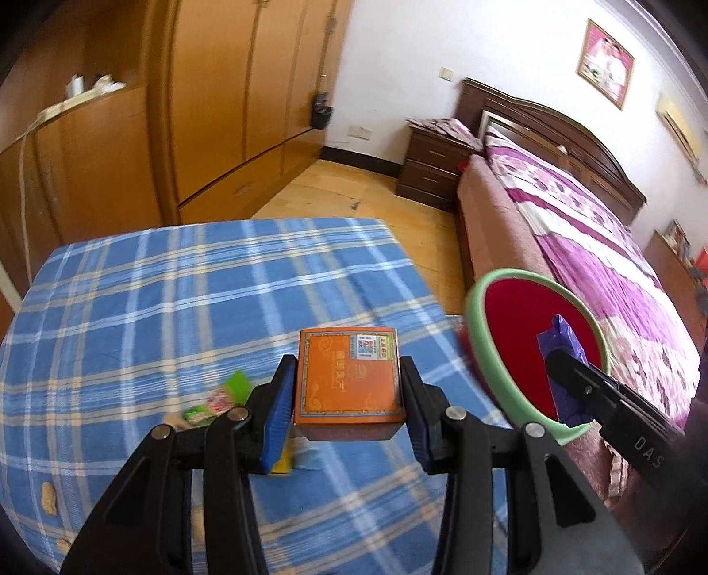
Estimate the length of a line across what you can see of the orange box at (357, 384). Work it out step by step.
Physical size ≈ 4.1 cm
Edge pixels: (296, 384), (400, 384)
Size in pixels = 400 - 296 = 104 px
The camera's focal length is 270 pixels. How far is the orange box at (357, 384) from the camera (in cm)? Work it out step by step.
Depth = focal length · physical size / size in pixels = 270 · 4.1 / 104 = 10.6 cm
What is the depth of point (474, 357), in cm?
26.0
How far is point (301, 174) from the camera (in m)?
1.771
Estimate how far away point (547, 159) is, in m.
1.451
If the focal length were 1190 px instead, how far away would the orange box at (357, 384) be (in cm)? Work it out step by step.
Depth = focal length · physical size / size in pixels = 1190 · 4.1 / 104 = 46.9 cm
